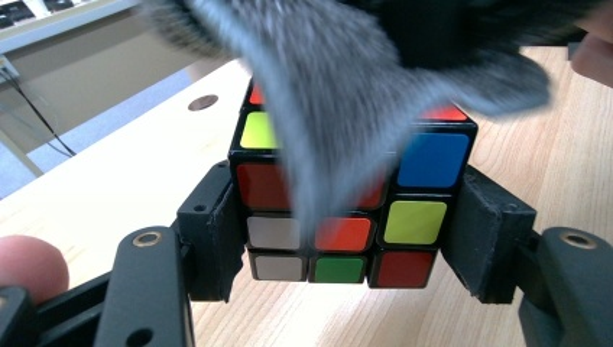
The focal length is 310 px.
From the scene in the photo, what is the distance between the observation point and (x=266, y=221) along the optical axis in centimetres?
9.0

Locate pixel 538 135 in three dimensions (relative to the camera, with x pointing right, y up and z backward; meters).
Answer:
(0.208, 0.033, -0.276)

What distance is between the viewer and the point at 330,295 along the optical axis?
0.202 meters

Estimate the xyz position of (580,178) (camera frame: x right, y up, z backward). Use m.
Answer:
(0.206, -0.004, -0.232)

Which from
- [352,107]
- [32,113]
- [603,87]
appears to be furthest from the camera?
[32,113]

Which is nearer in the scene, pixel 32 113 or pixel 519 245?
pixel 519 245

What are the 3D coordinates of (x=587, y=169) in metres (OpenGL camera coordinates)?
(0.216, 0.002, -0.236)

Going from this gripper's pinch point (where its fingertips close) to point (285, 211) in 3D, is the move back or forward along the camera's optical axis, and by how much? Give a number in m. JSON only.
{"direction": "back", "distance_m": 0.024}

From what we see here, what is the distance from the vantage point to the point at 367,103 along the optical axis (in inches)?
2.75

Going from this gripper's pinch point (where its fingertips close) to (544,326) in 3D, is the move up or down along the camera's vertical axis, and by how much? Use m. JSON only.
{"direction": "down", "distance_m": 0.024}

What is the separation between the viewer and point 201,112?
45.2cm

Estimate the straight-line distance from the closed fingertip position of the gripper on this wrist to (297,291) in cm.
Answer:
12.2

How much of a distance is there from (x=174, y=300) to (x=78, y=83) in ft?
5.223

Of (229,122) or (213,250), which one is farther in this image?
(229,122)

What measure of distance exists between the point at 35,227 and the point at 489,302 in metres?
0.410

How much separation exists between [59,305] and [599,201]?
0.967 ft

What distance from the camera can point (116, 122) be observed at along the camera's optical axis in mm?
1465

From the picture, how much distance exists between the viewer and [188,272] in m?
0.074

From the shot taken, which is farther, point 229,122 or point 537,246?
point 229,122

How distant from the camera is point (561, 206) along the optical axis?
0.713ft

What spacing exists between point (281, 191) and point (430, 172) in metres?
0.040

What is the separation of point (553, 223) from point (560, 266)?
192mm

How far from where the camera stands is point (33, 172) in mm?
1314

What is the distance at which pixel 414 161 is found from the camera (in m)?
0.081

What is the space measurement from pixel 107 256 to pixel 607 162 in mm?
413

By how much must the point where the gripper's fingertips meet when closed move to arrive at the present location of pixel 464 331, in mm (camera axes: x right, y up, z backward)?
(77, -81, -58)

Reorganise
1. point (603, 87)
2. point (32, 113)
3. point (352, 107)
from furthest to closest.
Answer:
point (32, 113)
point (603, 87)
point (352, 107)
